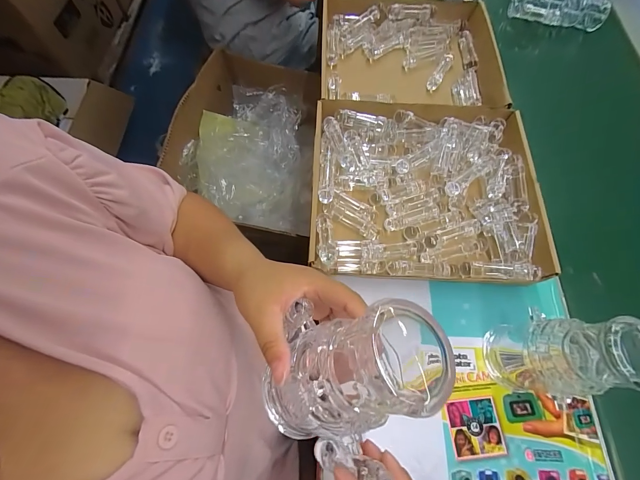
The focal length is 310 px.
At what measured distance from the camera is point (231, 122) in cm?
78.0

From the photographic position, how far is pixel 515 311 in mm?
421

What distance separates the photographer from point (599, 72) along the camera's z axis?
0.642 meters

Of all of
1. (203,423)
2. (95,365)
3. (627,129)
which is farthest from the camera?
(627,129)

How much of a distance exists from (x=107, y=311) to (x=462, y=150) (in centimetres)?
49.5

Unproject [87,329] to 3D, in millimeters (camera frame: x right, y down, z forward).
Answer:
(-155, 60, 206)

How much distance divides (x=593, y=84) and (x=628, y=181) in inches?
8.85

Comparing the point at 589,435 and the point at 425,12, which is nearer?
the point at 589,435

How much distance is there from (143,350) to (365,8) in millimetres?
666

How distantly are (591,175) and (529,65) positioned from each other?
0.970ft

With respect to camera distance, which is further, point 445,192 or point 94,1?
point 94,1

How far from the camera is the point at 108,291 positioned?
0.224 meters

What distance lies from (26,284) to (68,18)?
1470 millimetres

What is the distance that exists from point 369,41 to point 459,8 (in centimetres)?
18.8

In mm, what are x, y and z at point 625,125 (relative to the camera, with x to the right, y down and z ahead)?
(663, -248, 669)

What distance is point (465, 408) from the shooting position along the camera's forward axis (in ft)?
1.238

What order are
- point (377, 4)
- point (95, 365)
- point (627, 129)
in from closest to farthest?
point (95, 365)
point (377, 4)
point (627, 129)

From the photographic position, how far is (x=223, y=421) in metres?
0.285

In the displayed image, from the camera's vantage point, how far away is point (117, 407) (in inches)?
8.65

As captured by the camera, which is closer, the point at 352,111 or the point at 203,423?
the point at 203,423

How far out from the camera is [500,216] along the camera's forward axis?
0.440 meters

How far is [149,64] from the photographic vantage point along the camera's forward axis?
1.655 meters

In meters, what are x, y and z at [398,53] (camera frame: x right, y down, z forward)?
(0.152, -0.359, 0.589)
